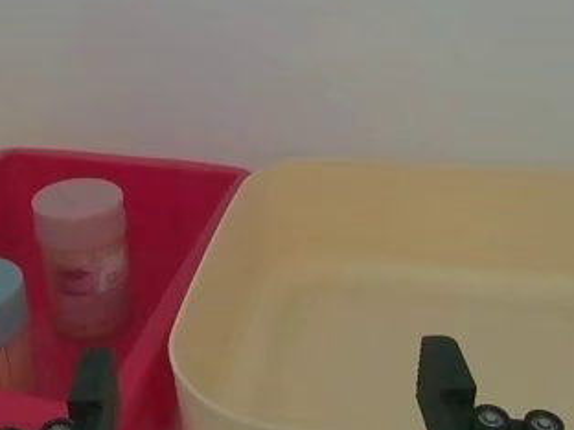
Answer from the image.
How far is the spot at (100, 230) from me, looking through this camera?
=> ~37.9 cm.
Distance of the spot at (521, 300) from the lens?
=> ~45.8 cm.
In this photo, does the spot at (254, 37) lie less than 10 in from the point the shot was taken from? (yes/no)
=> No.
